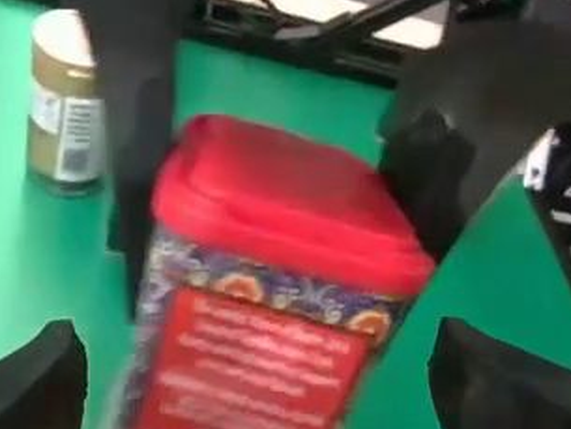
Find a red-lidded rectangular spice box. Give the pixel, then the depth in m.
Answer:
[255,345], 0.100 m

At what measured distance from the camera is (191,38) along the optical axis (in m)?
0.608

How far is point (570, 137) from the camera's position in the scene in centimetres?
74.6

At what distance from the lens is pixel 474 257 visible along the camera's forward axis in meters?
0.532

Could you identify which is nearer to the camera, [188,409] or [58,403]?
[58,403]

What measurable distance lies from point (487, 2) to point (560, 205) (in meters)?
0.756

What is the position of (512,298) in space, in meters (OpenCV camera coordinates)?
(0.180, 0.069, 0.513)

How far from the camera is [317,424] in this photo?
0.354 feet

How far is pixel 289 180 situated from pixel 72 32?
0.299m

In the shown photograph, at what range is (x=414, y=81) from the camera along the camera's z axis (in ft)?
0.497

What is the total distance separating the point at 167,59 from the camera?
107 mm

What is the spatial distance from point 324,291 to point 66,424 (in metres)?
0.045

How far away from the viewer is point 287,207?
9.7 cm

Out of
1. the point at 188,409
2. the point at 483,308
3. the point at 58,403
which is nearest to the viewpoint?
the point at 58,403

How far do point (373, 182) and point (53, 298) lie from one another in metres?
0.287

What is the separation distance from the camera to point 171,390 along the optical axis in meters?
0.102

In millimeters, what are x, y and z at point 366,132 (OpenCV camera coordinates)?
(75, -78, 604)

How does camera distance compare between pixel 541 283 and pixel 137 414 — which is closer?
pixel 137 414
